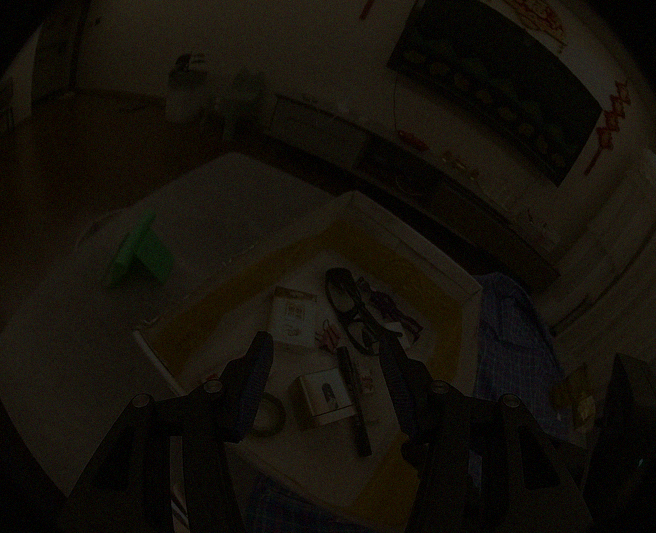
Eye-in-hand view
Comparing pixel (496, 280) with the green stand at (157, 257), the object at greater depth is pixel (496, 280).
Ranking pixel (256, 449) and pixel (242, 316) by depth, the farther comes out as pixel (242, 316).
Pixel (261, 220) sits 42.0 cm from the camera.
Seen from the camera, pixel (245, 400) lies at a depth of 7.6 cm.
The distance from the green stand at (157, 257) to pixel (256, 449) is 25.0 cm.
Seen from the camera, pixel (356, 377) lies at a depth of 28.4 cm.
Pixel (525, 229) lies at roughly 143.3 cm from the camera.
